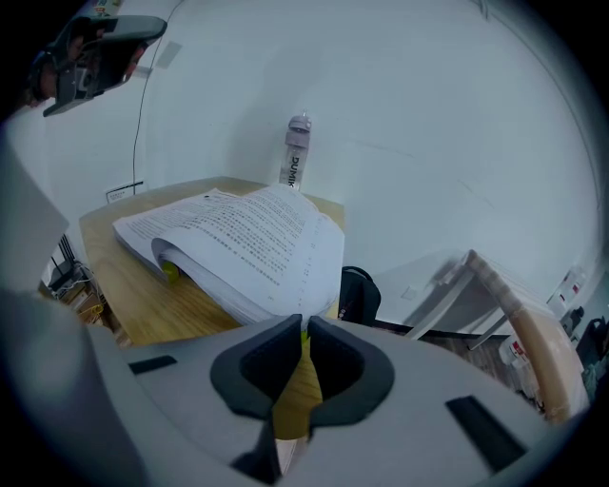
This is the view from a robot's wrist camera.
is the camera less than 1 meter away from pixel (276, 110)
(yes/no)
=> Yes.
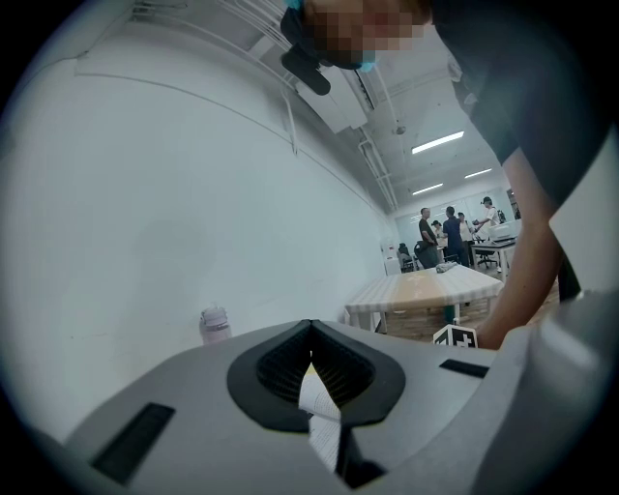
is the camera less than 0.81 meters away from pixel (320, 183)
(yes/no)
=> No.
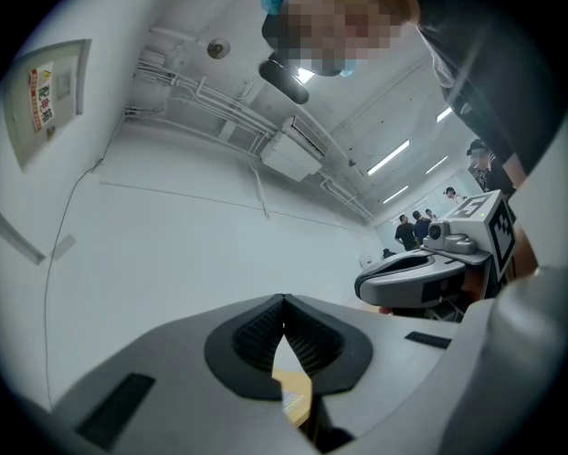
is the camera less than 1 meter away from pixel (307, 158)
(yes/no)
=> No.
